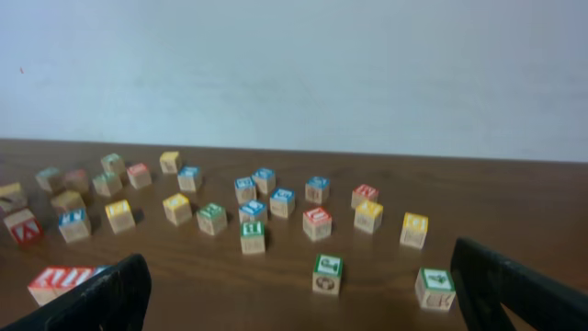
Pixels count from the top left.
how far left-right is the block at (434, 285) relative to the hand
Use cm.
Right by 15.0 cm.
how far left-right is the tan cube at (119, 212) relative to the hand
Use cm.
Left by 24.8 cm.
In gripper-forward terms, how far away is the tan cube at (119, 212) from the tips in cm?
28.5 cm.
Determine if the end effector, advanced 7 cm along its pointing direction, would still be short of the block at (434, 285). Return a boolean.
True
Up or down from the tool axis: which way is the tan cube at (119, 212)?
Down.
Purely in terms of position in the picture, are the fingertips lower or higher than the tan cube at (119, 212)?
Lower.
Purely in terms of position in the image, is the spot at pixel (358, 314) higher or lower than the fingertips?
Lower.
